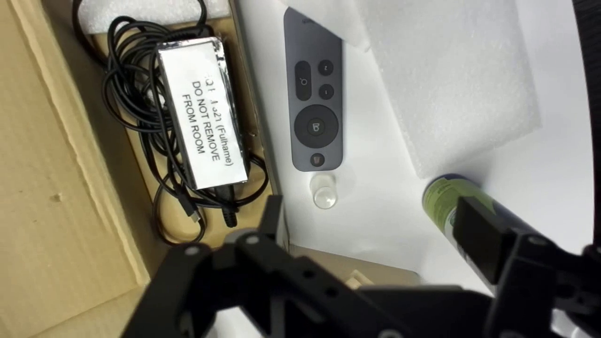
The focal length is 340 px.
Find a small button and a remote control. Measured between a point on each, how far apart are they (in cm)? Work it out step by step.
Small button: at (326, 66), depth ≈ 28.5 cm
Remote control: at (313, 46), depth ≈ 27.9 cm
Difference across the image ≈ 1.8 cm
Depth difference = 28.5 − 27.9 = 0.6 cm
Straight-line distance = √(difference across the image² + depth difference²) = √(1.8² + 0.6²) = 1.9 cm
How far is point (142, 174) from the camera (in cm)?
31.4
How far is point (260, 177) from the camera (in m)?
0.316
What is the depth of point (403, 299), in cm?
9.2
